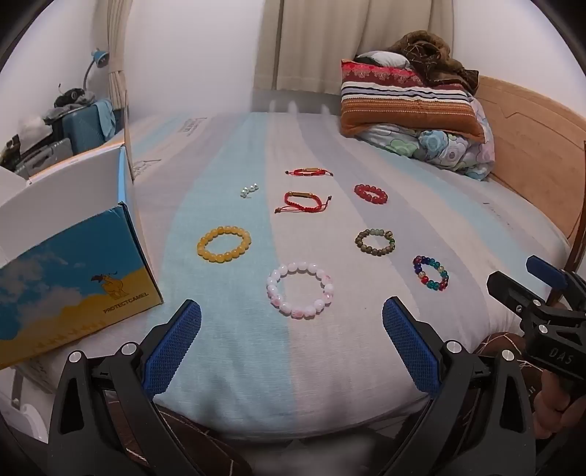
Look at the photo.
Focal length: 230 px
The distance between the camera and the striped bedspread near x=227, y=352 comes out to 17.5 cm.
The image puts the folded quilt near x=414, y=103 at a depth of 69.6 cm.
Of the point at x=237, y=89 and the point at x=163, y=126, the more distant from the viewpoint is the point at x=237, y=89.
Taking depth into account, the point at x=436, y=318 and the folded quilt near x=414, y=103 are 88.4 cm apart.
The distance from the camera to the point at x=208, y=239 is 27.7 cm.
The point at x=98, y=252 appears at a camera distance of 12.7 cm.
